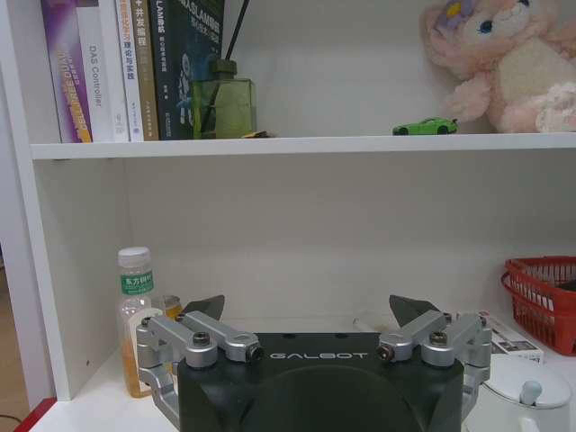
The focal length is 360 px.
[request] Could you estimate how much farther the spot at pixel (208, 263) is from the camera than the spot at pixel (481, 85)? In mm, please.
[reply] 138 millimetres
[request] Could you estimate how much farther the spot at pixel (4, 229) is from the camera than the spot at pixel (148, 100)? In mm, please.
[reply] 224 millimetres
[request] In this picture, how far from the camera is the spot at pixel (239, 301)? In mm, please.
[reply] 710 millimetres
[request] Give me the depth of the spot at pixel (490, 173). In mm, please.
[reply] 663 millimetres
